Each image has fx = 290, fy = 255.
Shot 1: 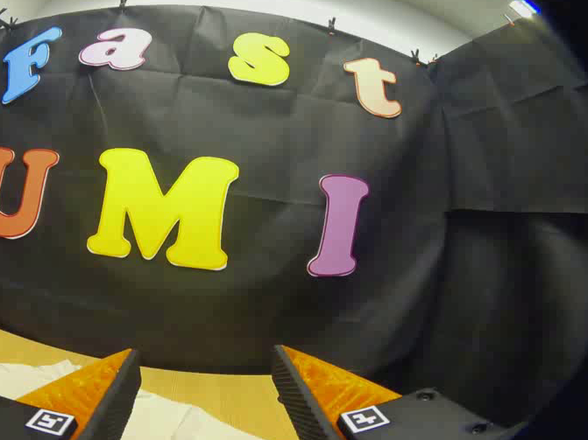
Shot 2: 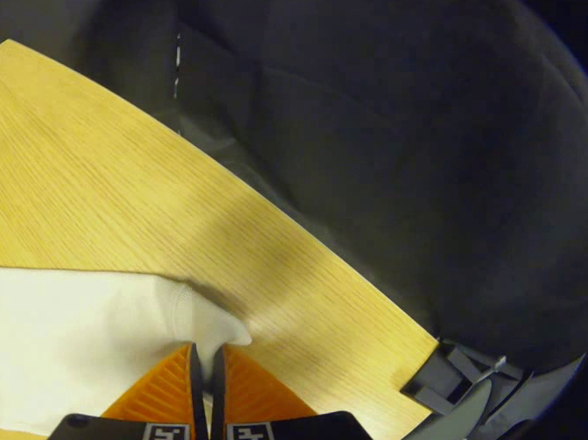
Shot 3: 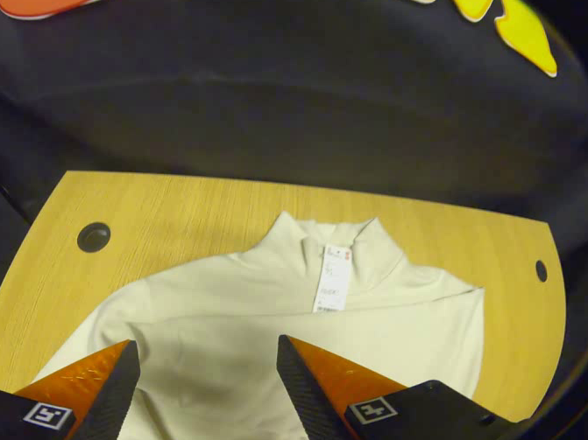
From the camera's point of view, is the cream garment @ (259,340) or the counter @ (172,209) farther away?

the counter

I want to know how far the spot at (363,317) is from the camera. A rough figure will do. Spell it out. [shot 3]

thirty-two centimetres

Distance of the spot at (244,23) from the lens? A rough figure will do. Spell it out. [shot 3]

twenty-five centimetres

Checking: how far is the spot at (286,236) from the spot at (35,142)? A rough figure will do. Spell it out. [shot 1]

eighty-one centimetres

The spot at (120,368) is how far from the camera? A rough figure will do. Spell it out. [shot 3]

ten centimetres

